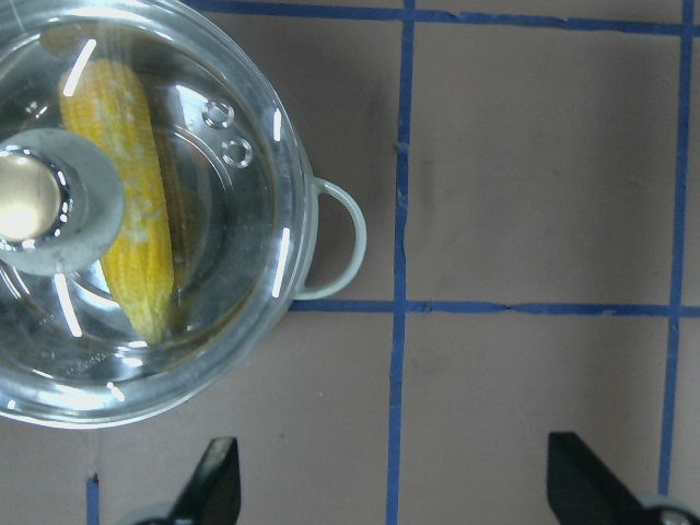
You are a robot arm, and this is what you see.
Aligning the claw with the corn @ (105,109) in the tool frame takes 16.2 cm left and 13.7 cm up.
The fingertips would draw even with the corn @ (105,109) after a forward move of 16.0 cm.
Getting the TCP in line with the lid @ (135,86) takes 15.0 cm left and 15.4 cm up.
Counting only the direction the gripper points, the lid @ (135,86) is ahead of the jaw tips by 17.4 cm.
